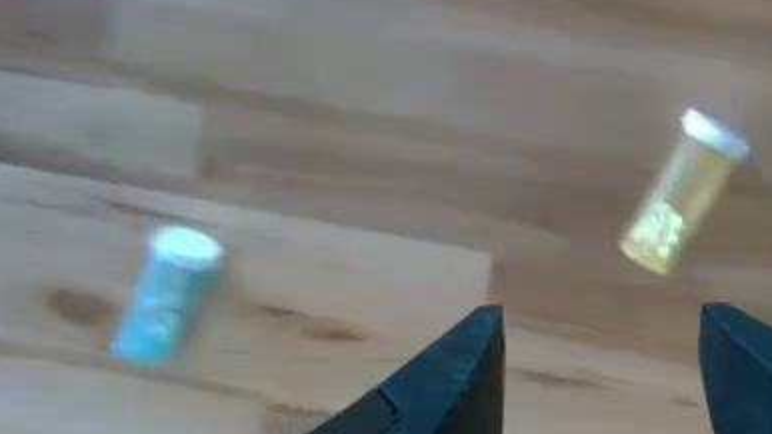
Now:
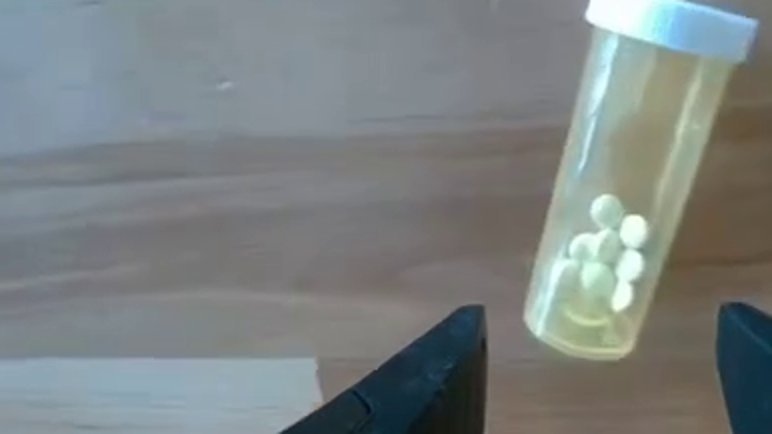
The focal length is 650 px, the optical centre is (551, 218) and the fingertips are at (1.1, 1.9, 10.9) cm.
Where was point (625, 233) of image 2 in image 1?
[671, 222]
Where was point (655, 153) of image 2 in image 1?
[693, 193]
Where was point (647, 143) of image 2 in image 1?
[691, 188]
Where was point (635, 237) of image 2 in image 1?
[676, 226]
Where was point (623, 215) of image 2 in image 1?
[672, 214]
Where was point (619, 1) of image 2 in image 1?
[697, 124]
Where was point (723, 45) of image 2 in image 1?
[736, 153]
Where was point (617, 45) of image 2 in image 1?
[691, 142]
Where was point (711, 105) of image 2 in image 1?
[724, 175]
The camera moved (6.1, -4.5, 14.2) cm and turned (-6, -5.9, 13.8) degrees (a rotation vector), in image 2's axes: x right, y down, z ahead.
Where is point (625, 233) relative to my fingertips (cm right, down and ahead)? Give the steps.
Same point in image 1: (671, 222)
Lens distortion: small
Corrected for the turn = (671, 222) rotated by (6, 5.9, -13.8) degrees = (731, 116)
Shift in y = 116 - 233 = -117 px
Pixels from centre = 116 - 218 = -102 px
Depth = (focal length * move down - pixels from centre * move ahead) / shift = (650 * (-4.5) - (-102) * 14.2) / (-117) = (-2925 - (-1448.4)) / (-117) = -1476.6 / (-117) = 12.6 cm
Right of the camera = (x - centre x) * depth / focal length = (625 - 551) * 12.6 / 650 = 1.4 cm
Down from the camera = (y - centre y) * depth / focal length = (233 - 218) * 12.6 / 650 = 0.3 cm
From the fingertips = (right, down, depth) - fingertips = (1.4, 0.3, 12.6) - (1.1, 1.9, 10.9) = (0.3, -1.6, 1.7) cm
Between the fingers? no
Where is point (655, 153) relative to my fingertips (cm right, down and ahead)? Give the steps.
Same point in image 1: (693, 193)
Lens distortion: small
Corrected for the turn = (693, 193) rotated by (6, 5.9, -13.8) degrees = (748, 80)
Shift in x = 748 - 655 = 93 px
Pixels from centre = 748 - 551 = 197 px
Depth = (focal length * move right - pixels from centre * move ahead) / shift = (650 * 6.1 - 197 * 14.2) / 93 = (3965 - 2797.4) / 93 = 1167.6 / 93 = 12.6 cm
Right of the camera = (x - centre x) * depth / focal length = (655 - 551) * 12.6 / 650 = 2.0 cm
Down from the camera = (y - centre y) * depth / focal length = (153 - 218) * 12.6 / 650 = -1.3 cm
From the fingertips = (right, down, depth) - fingertips = (2.0, -1.3, 12.6) - (1.1, 1.9, 10.9) = (0.9, -3.2, 1.7) cm
Between the fingers? no
